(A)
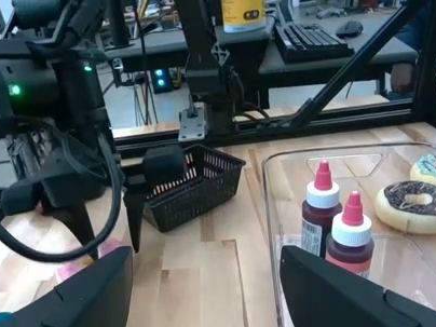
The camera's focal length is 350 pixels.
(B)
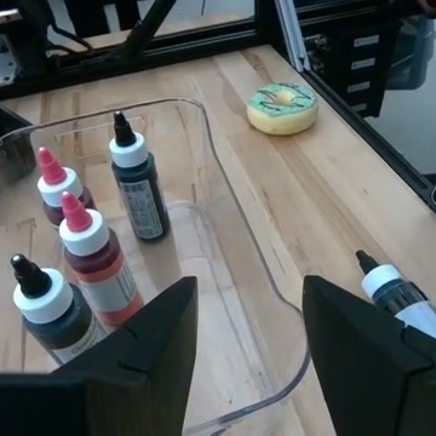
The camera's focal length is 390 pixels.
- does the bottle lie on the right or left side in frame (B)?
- left
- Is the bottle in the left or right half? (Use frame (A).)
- right
